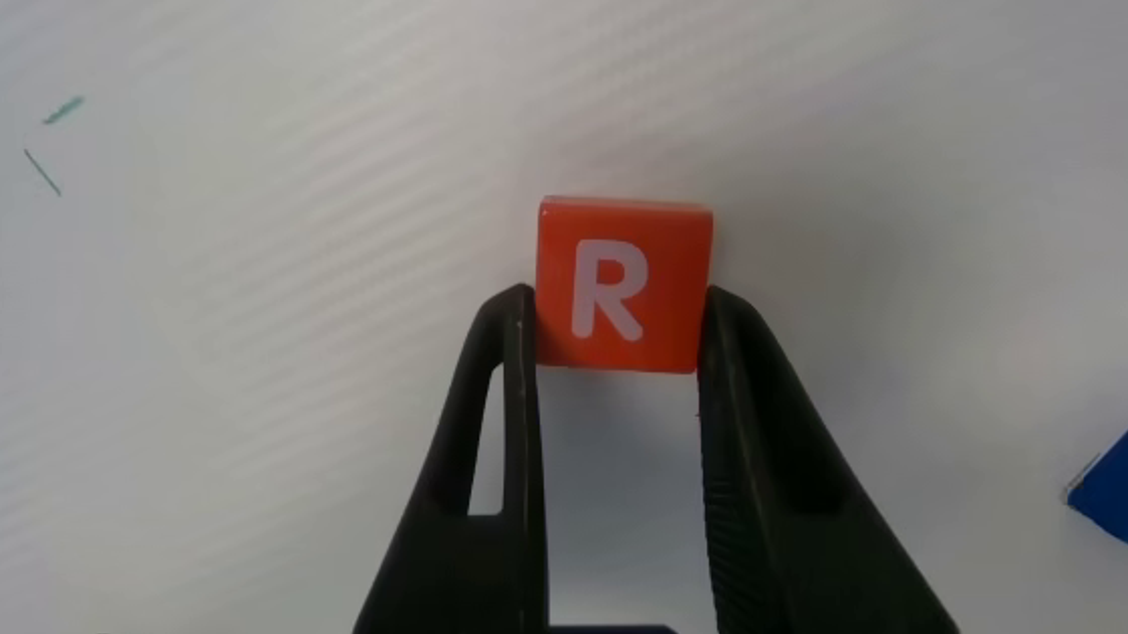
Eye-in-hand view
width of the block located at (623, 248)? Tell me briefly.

The true width of the block located at (623, 248) is 2.9 cm.

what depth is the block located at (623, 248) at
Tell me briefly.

Looking through the camera, the block located at (623, 248) is about 11.0 cm away.

